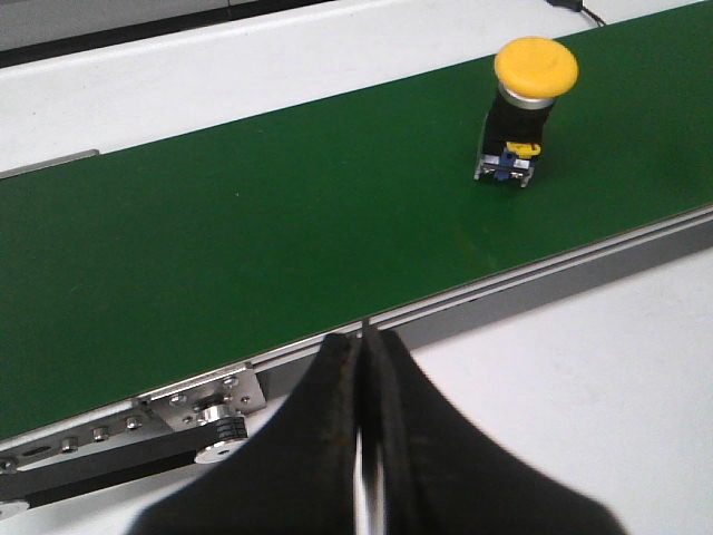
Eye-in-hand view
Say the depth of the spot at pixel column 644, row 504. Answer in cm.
29.1 centimetres or so.
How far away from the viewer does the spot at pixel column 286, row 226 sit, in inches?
Close to 11.8 inches.
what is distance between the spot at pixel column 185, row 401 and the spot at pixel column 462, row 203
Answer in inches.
roughly 7.0 inches
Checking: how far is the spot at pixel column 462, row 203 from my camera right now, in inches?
12.1 inches, roughly.
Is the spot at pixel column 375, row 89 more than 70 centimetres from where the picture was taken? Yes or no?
no
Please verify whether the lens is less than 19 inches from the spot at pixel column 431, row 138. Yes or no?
yes
